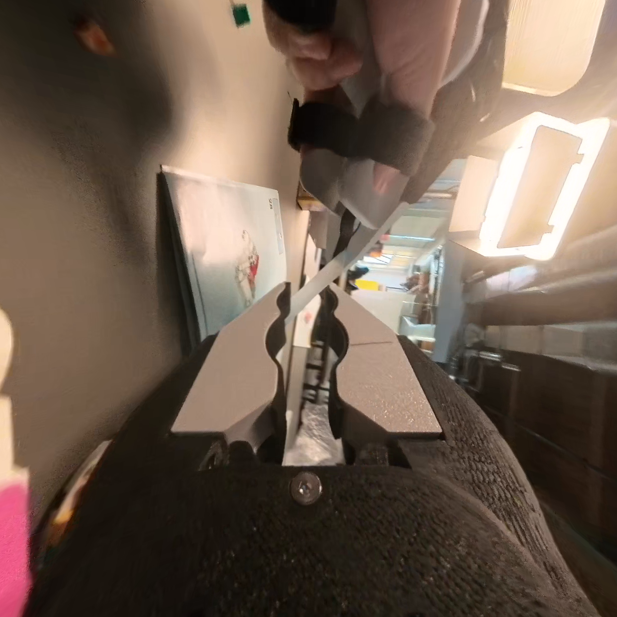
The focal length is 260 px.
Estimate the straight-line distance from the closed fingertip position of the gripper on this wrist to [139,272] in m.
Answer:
0.084

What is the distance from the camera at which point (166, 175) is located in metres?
0.123

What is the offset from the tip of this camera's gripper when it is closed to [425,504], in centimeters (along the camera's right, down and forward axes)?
(2.2, 5.0, -10.6)

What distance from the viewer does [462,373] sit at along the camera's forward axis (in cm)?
448.0

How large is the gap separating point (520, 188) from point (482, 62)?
0.377 meters

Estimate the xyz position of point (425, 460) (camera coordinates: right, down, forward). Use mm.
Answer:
(26, 34, 58)

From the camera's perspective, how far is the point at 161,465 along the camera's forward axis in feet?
0.189

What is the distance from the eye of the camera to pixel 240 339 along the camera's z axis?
3.67 inches

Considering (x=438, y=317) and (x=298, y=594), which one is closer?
(x=298, y=594)

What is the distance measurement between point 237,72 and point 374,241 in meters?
0.144

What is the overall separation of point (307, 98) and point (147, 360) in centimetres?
17.0

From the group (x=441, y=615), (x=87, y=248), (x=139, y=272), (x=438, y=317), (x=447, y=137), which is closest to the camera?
(x=441, y=615)

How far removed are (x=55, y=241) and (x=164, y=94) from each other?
0.084 meters

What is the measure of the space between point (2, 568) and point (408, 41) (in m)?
0.224

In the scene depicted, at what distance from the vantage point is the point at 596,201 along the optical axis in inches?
91.54

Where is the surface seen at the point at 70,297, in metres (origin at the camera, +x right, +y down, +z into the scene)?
(-0.083, -0.004, 0.090)

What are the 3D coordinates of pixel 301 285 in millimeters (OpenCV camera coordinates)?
(-12, -41, 451)

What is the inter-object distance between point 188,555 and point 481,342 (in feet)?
16.249

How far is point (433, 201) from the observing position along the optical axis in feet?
15.752

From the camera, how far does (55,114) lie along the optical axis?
0.079 meters

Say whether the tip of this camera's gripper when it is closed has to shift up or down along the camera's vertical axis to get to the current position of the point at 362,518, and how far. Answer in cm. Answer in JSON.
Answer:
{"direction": "down", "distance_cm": 5.1}

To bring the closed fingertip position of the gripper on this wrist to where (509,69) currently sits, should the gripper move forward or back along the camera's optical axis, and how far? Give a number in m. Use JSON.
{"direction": "forward", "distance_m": 0.207}

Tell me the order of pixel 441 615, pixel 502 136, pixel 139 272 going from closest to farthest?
1. pixel 441 615
2. pixel 139 272
3. pixel 502 136

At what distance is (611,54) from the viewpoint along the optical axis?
2034mm

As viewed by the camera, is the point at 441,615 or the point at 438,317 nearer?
the point at 441,615

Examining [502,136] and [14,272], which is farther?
[502,136]

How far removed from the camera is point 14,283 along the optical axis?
75mm
